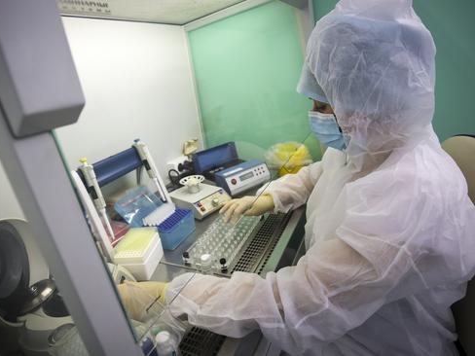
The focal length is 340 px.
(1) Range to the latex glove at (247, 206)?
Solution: 90.9 centimeters
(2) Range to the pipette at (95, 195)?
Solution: 83.3 centimeters
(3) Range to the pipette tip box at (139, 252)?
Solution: 73.7 centimeters
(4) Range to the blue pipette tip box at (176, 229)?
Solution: 85.6 centimeters
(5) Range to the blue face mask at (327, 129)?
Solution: 72.7 centimeters
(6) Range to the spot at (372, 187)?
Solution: 61.2 centimeters
